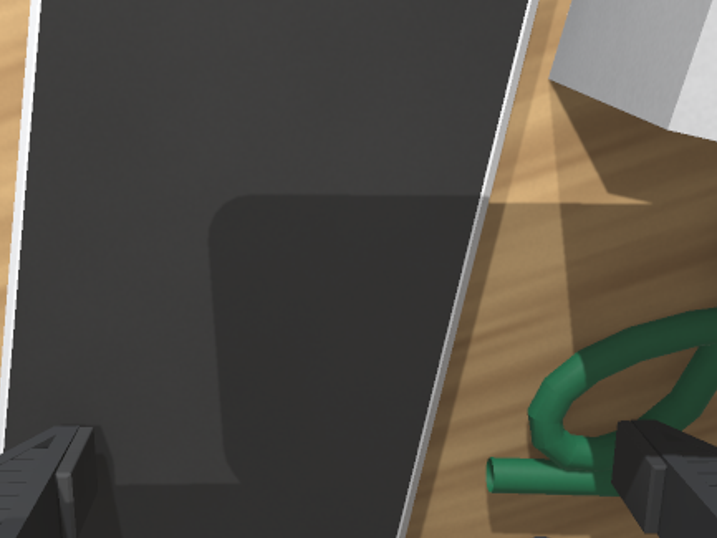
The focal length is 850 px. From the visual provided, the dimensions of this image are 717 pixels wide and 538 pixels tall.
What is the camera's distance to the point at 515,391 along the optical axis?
15.7cm

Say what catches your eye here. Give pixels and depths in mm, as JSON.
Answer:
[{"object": "phone", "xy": [262, 171], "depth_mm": 132}]

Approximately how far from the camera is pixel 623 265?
150mm

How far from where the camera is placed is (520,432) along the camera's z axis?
160 millimetres

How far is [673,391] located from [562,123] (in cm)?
5.4

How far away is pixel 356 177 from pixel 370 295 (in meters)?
0.02

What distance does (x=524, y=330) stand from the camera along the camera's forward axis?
15.3 cm

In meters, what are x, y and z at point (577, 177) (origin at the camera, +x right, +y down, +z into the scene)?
(0.037, -0.015, 0.144)

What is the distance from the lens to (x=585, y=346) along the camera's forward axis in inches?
6.09

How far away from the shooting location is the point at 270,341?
141 mm

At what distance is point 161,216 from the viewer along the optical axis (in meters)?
0.13

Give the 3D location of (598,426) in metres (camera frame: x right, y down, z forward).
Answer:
(0.044, 0.029, 0.160)

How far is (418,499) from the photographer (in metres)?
0.16
